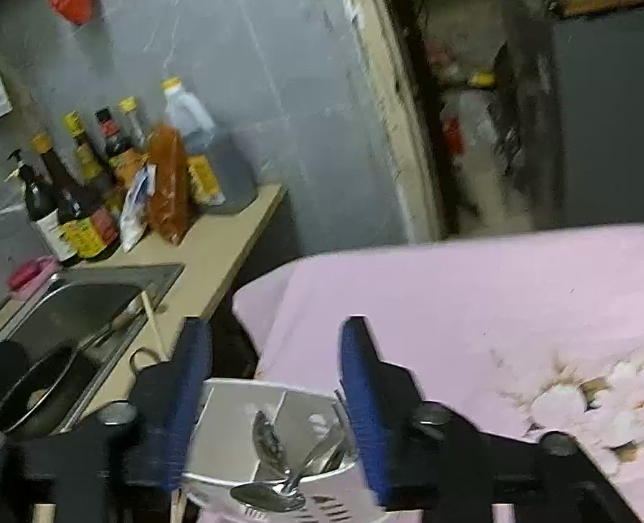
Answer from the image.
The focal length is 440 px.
So how far away from us is the spot at (416, 496) in this picture?

roughly 7.5 centimeters

How far from the camera would you say the spot at (371, 450) is?

roughly 8.7 centimeters

Along the viewing direction, how far away is the spot at (590, 46)?

roughly 79.0 centimeters

distance from camera to the spot at (633, 198)?

roughly 100.2 centimeters

How distant is the spot at (590, 46) from the spot at (514, 1)?

roughly 44.0 centimeters

What is the distance between the camera and the spot at (514, 1)?

roughly 110.3 centimeters

please estimate depth for the spot at (145, 228)

roughly 78.4 centimeters

Now find how far the spot at (488, 147) is from the spot at (145, 228).

roughly 126.8 centimeters

